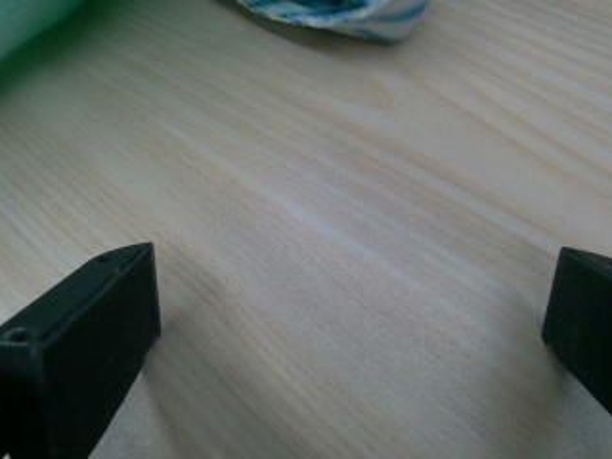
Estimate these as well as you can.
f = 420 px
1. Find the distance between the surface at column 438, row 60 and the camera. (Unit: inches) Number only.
5.5
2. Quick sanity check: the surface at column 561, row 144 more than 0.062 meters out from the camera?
Yes.
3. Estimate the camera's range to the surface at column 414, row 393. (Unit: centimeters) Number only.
9.3
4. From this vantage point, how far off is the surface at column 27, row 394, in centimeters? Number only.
5.0
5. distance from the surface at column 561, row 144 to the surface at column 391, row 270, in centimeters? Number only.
6.9
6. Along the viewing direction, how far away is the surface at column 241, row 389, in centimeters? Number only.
9.3
